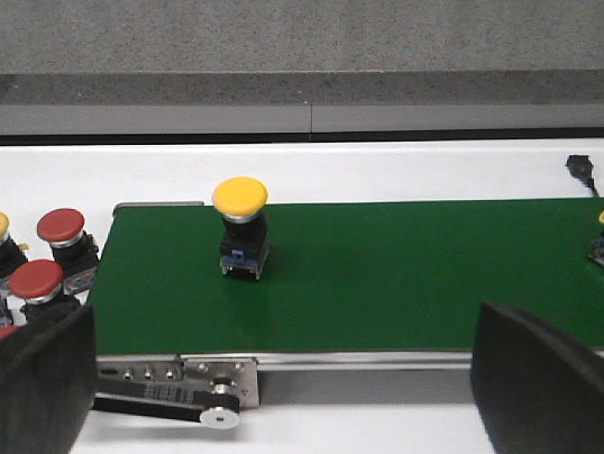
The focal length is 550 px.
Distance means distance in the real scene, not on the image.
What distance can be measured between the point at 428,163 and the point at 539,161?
0.400 feet

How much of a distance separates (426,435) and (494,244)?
15.5 centimetres

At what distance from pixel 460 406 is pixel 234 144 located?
0.39 m

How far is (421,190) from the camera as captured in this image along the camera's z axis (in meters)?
0.59

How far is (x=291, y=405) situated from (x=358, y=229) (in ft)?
0.48

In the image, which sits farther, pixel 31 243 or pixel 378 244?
pixel 31 243

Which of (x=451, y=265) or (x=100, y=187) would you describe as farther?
(x=100, y=187)

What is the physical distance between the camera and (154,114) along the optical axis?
63.2 cm

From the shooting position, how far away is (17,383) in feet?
0.24

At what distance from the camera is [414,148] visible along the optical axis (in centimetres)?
64.4

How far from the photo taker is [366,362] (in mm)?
380

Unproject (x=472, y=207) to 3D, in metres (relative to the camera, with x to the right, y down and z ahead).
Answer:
(0.144, -0.017, 0.473)

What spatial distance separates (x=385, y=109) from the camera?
0.62 meters

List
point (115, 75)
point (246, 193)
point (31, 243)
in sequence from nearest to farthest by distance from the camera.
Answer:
point (246, 193) → point (31, 243) → point (115, 75)

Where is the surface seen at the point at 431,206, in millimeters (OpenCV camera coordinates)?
(111, -18, 474)

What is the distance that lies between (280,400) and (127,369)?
0.393 ft

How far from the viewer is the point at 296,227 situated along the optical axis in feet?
1.51

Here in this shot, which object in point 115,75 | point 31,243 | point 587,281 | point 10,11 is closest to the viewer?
point 587,281

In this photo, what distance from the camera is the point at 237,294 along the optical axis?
16.17 inches

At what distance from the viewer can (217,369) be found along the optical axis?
1.247ft

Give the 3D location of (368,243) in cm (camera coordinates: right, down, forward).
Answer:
(5.4, 1.3, 44.6)

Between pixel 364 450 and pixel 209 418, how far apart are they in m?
0.11
